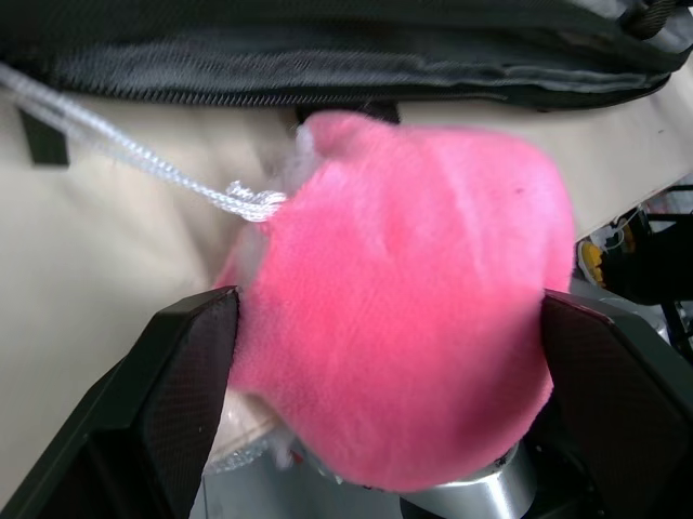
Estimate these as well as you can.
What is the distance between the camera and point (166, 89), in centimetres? approximately 11.3 centimetres
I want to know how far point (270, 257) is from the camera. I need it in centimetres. approximately 9.1 centimetres
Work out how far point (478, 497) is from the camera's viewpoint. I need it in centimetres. approximately 26.8 centimetres
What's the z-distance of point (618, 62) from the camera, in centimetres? approximately 22.5 centimetres
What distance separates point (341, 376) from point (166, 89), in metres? approximately 0.087 metres
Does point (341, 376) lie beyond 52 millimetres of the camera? yep
